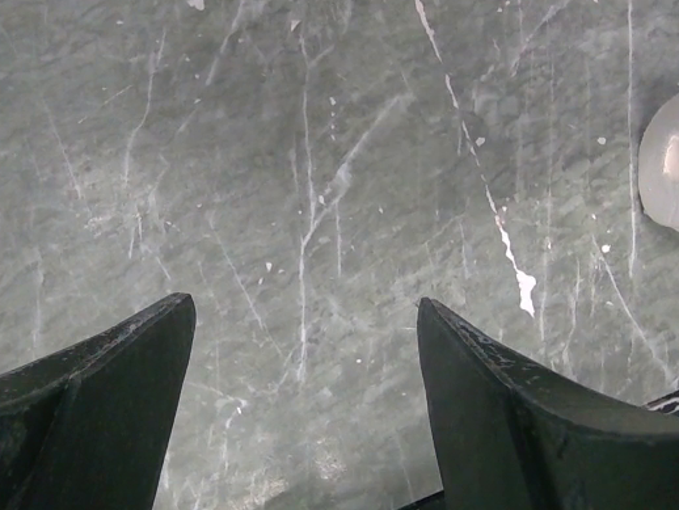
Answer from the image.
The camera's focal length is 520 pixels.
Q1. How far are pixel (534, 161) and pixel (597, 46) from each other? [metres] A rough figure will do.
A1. Pixel (534, 161) and pixel (597, 46) are 0.13 m apart.

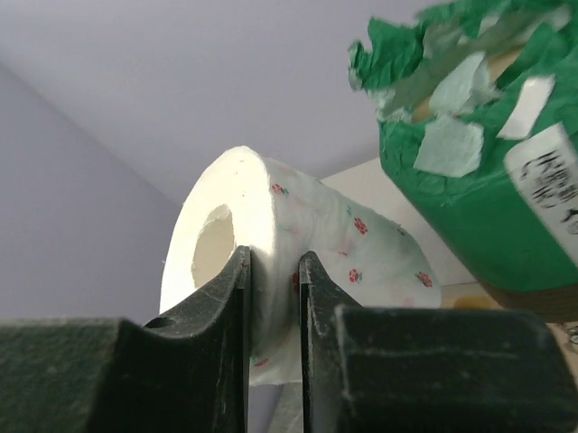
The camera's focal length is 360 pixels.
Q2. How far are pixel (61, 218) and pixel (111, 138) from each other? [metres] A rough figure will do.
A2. Pixel (61, 218) and pixel (111, 138) are 0.16 m apart.

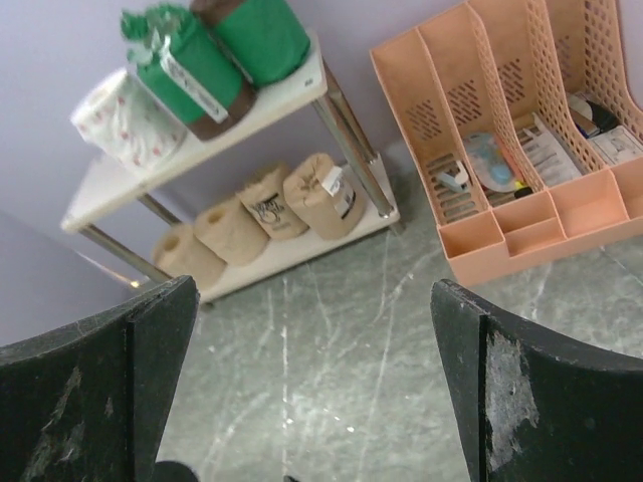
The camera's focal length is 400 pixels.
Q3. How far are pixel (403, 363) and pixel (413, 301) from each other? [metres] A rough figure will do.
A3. Pixel (403, 363) and pixel (413, 301) are 0.10 m apart.

